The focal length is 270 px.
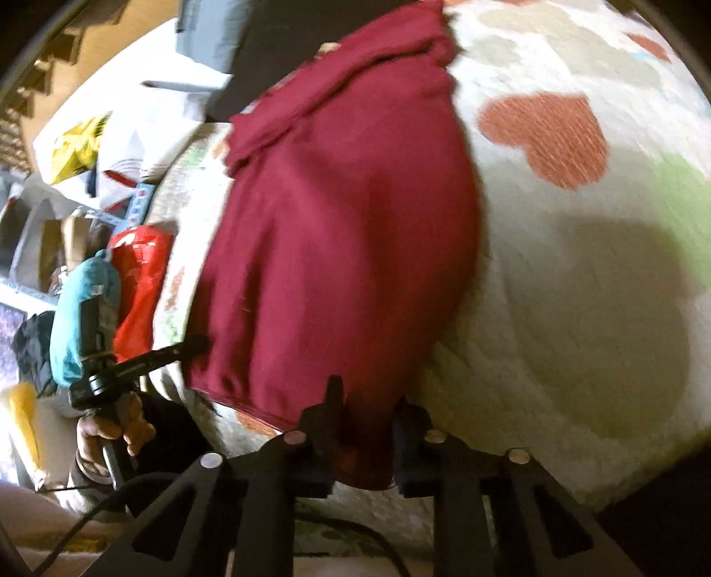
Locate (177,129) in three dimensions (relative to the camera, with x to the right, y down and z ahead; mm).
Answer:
(-510, -525, 517)

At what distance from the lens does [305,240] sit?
18.3 centimetres

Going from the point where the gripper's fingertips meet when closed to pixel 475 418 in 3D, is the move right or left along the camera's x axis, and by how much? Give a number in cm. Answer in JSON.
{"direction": "right", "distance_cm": 5.2}

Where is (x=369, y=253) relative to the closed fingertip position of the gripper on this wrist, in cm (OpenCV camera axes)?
(0.5, -6.9, 1.6)

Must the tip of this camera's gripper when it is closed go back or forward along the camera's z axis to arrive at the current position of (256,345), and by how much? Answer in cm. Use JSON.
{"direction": "forward", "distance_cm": 7.4}

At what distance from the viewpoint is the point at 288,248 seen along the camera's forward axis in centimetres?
20.0

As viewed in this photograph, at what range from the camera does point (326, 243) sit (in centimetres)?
16.4

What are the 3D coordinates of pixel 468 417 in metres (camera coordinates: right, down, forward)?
(0.050, 0.047, 0.111)

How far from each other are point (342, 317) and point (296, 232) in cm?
8.8

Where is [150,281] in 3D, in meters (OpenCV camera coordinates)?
(-0.436, -0.071, 0.456)

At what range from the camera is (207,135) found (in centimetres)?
60.5

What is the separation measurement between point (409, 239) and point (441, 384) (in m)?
0.075

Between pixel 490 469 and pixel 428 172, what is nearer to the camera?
pixel 490 469

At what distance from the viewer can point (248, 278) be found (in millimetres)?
220

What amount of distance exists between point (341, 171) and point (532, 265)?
0.145 m

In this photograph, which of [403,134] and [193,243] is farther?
[193,243]

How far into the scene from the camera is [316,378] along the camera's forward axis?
152 millimetres

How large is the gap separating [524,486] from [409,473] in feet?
0.111

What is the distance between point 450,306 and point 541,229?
0.198 ft

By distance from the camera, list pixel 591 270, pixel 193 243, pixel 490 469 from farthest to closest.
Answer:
pixel 193 243 → pixel 591 270 → pixel 490 469

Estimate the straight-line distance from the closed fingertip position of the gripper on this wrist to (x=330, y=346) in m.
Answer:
0.031

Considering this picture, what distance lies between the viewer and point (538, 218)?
0.346 feet

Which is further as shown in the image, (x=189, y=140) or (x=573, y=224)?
(x=189, y=140)

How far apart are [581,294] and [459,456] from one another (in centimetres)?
8.6

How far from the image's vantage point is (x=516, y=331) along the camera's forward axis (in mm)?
106

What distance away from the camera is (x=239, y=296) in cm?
21.9

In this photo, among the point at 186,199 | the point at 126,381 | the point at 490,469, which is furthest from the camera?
the point at 186,199
